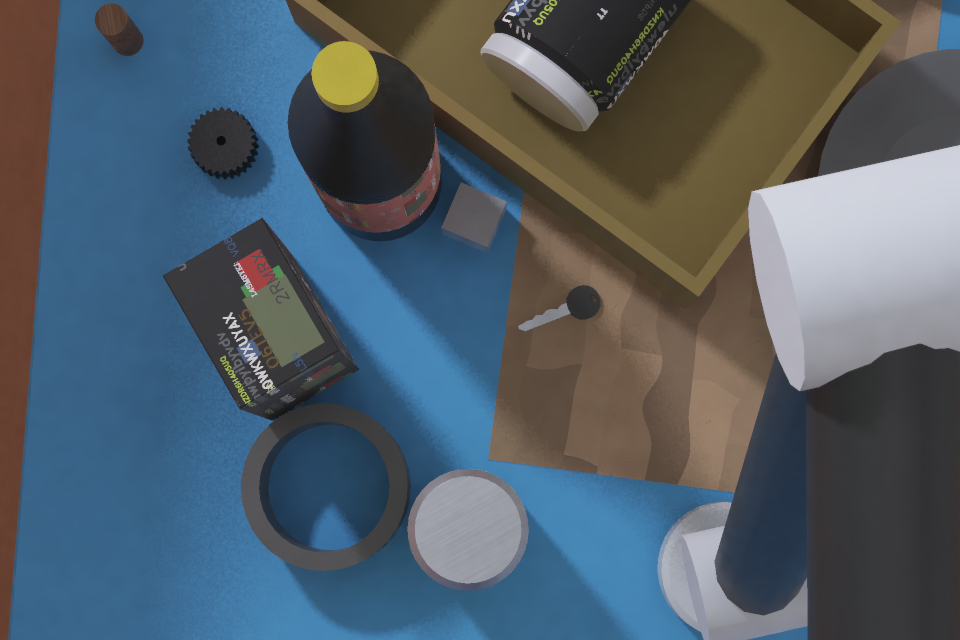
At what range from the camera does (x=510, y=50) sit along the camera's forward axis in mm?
1110

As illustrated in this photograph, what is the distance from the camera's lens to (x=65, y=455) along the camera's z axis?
1170mm

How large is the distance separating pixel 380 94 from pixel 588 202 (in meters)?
0.220

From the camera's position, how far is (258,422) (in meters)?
1.171

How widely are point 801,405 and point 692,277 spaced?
0.457 meters

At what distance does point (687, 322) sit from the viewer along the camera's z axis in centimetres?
117.5

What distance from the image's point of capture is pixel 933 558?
0.566 meters

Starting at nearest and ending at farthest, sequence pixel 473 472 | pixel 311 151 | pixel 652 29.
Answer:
pixel 311 151, pixel 473 472, pixel 652 29

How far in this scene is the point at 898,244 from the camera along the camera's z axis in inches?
21.25

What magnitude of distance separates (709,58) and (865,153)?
0.112 m

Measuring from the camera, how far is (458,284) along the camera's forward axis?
1178mm

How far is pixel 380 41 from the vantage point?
46.80 inches

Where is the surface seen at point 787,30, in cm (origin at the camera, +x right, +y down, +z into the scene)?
(19.0, -17.9, 118.8)

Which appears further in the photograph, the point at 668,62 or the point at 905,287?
the point at 668,62

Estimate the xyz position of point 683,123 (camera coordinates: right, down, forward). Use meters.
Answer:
(0.125, -0.121, 1.183)

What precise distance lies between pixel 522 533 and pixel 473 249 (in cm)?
21.2

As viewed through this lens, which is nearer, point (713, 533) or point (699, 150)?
point (713, 533)
